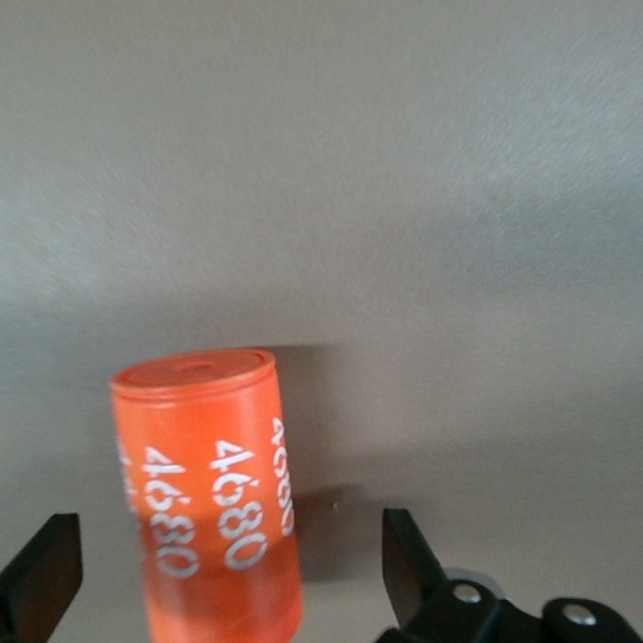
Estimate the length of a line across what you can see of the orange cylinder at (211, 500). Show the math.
Physical span ≈ 4.3 cm
Edge pixels: (132, 511), (290, 491)
Span in pixels = sqrt((290 - 132)^2 + (511 - 491)^2) = 159 px
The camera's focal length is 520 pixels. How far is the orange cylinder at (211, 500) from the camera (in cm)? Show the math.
Depth = focal length * physical span / span in pixels = 520 * 4.3 / 159 = 14.1 cm
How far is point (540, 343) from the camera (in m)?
0.15
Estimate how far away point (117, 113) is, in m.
0.16
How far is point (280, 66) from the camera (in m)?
0.15
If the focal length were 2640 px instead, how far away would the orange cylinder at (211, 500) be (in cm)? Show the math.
Depth = focal length * physical span / span in pixels = 2640 * 4.3 / 159 = 71.4 cm
